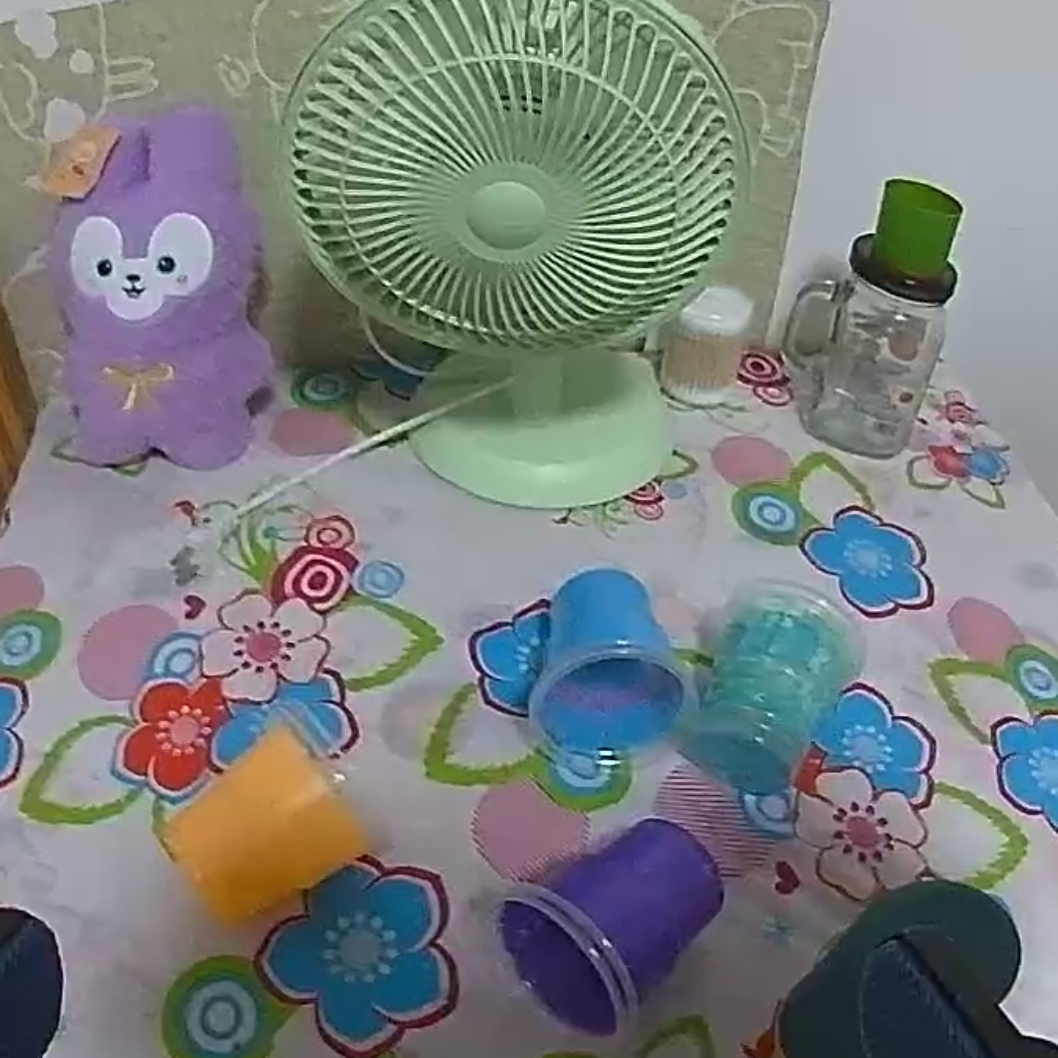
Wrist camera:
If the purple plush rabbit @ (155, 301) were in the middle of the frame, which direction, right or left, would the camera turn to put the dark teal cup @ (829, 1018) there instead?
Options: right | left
right
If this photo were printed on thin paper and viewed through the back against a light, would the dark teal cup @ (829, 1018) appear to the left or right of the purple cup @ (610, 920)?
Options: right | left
left
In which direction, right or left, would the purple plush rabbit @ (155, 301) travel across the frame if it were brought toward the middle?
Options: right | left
right
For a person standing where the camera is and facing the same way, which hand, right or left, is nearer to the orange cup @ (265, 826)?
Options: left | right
left
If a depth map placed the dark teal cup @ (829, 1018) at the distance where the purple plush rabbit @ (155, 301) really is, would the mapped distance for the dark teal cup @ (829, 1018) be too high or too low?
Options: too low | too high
too high
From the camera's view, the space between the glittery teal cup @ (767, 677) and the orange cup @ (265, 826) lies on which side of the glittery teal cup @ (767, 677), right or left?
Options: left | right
left
